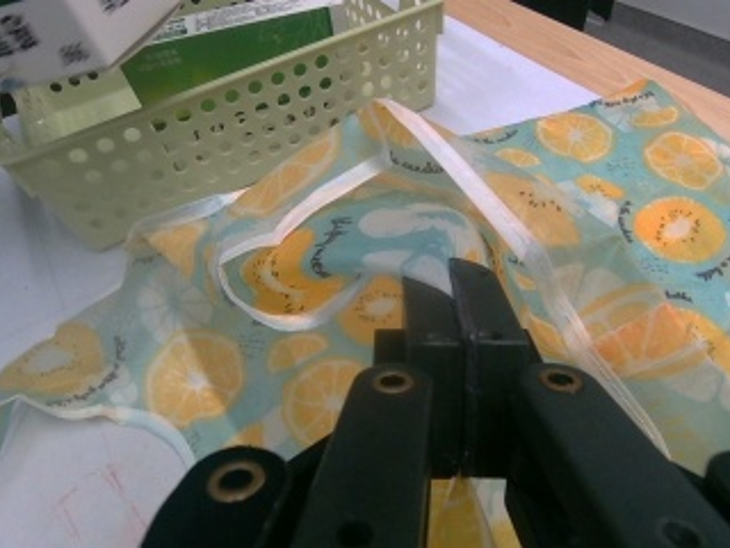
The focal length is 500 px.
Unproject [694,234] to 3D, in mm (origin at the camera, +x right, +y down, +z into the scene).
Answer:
(183, -22, 261)

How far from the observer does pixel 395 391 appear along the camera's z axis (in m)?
0.071

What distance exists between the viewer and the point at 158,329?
28.0 cm

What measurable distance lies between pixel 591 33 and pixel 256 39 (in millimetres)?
1651

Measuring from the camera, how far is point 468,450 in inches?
3.19

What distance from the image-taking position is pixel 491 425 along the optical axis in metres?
0.079

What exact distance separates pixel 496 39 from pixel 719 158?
0.251 m

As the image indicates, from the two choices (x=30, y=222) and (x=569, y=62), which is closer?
(x=30, y=222)

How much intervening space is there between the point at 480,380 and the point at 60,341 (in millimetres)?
270

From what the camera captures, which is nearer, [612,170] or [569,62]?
[612,170]

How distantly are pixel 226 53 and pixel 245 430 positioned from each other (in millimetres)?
221

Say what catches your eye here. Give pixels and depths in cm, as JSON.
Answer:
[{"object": "pale basket", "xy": [226, 126], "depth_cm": 31.1}, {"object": "orange-print bag", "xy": [651, 229], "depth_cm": 27.0}]

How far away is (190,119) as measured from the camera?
0.297 m

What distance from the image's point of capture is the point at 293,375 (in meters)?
0.251

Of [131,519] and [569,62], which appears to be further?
[569,62]

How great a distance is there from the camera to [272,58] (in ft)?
1.038

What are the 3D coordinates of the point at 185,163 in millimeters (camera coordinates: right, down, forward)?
(-111, -69, 318)

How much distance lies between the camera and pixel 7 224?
1.189 ft
